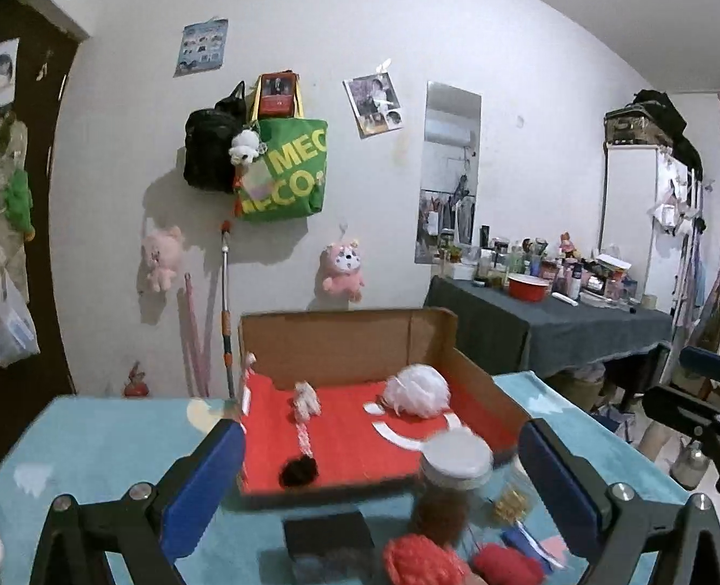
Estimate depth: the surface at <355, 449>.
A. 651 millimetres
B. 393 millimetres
B.

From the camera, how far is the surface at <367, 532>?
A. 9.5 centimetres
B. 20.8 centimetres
B.

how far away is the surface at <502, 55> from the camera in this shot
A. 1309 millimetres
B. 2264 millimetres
A.

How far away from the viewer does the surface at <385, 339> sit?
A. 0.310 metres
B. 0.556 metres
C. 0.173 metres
B.

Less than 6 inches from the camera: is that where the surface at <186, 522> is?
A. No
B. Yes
B.

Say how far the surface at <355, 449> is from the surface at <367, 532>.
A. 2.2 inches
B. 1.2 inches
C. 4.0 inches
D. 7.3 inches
D.

